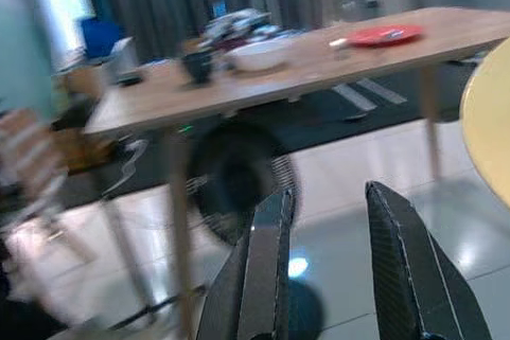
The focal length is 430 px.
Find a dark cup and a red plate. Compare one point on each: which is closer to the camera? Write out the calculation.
Dark cup: at (197, 64), depth: about 93.3 cm
Red plate: at (381, 35), depth: about 108.5 cm
Comparison: 93.3 < 108.5
Closer to the camera: dark cup
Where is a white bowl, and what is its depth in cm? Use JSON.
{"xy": [259, 56], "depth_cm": 94.1}
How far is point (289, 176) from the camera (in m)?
1.04
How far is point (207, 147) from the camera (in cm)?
97.0
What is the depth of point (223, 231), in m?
0.95
